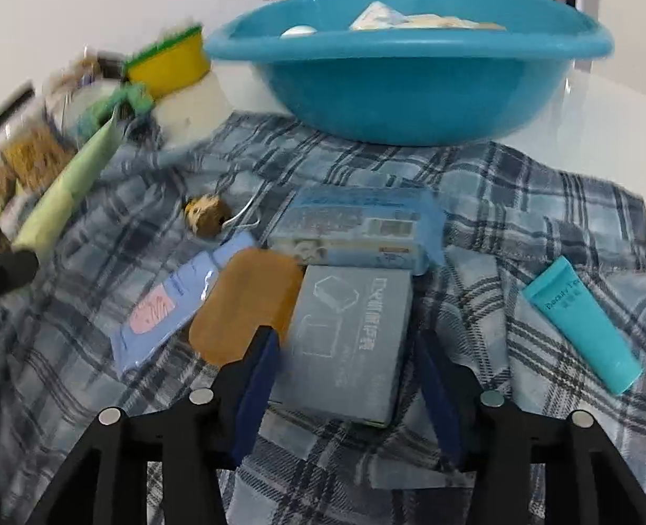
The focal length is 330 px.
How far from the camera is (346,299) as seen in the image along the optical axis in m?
0.126

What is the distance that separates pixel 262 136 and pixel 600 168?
0.902 feet

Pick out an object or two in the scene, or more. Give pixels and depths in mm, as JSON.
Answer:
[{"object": "blue wipes pack", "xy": [361, 227], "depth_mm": 142}, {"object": "teal tube", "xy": [582, 322], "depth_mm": 105}, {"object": "blue packet", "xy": [166, 306], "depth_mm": 162}, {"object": "small brown trinket", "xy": [205, 214], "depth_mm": 192}, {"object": "blue basin", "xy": [408, 74], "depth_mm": 142}, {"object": "grey-blue box", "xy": [350, 343], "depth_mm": 115}]

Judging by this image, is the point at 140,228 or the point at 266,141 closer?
the point at 140,228

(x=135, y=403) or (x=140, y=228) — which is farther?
(x=140, y=228)

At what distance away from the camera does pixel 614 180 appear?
157mm

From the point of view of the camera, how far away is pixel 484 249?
150mm

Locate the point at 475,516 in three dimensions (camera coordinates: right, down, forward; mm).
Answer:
(27, 47, 40)

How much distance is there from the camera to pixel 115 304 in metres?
0.184

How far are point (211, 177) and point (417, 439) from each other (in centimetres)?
22.0

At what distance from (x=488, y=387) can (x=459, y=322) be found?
0.031 metres

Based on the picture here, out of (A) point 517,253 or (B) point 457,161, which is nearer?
(A) point 517,253

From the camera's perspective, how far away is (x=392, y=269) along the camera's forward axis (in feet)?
0.433

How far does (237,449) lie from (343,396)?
0.047 metres

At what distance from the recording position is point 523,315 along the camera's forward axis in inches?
4.86

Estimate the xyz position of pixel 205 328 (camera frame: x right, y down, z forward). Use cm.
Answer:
(-5.4, 3.1, 14.1)

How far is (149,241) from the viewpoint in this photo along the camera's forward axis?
0.672ft

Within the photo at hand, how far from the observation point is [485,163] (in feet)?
0.563
